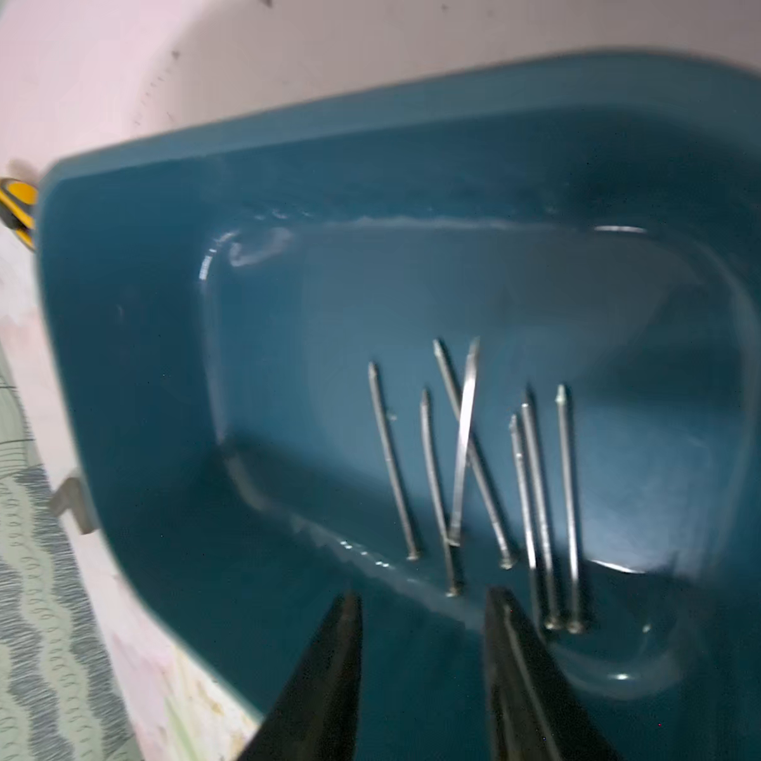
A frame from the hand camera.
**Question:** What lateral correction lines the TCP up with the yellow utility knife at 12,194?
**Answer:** Left by 0.273m

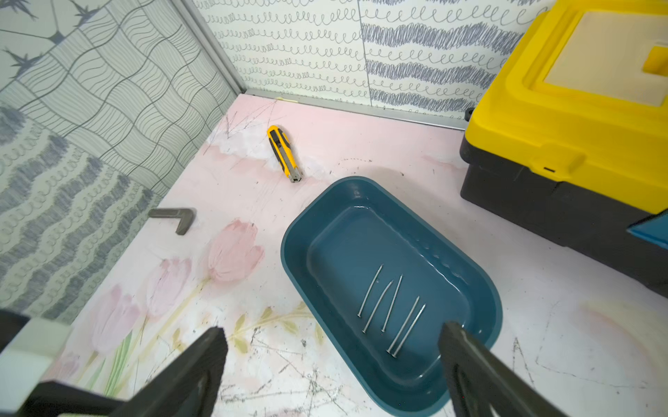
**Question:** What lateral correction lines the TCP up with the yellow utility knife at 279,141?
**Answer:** Left by 0.108m

